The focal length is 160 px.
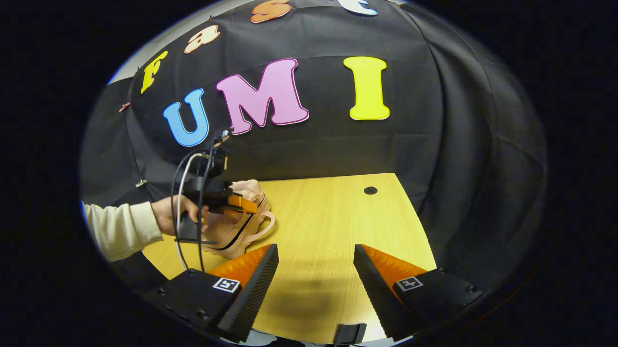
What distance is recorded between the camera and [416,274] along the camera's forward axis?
0.067 metres

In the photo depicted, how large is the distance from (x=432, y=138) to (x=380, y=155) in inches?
11.19

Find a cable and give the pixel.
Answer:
(179,195)

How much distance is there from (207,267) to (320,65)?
0.900 meters

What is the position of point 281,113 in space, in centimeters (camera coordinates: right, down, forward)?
(-10.8, -26.9, 58.5)

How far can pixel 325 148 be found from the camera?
2.200 feet

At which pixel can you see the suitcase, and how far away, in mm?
(238, 228), 406 mm

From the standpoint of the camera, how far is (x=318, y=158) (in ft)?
2.317

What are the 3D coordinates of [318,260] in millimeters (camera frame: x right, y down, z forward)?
(24, 264, 364)

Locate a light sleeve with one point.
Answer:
[119, 228]

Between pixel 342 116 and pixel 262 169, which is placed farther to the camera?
pixel 262 169

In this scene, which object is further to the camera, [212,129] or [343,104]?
[212,129]

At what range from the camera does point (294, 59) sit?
447 mm

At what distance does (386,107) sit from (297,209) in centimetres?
57.8

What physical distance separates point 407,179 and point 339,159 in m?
0.373

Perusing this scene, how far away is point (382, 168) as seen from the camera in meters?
0.693

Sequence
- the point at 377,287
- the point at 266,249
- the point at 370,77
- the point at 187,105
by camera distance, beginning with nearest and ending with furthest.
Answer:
the point at 377,287 → the point at 266,249 → the point at 370,77 → the point at 187,105

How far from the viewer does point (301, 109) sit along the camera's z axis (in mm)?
569

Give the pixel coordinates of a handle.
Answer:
[263,228]

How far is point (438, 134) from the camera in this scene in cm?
53.0

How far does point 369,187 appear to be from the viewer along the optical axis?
642 millimetres
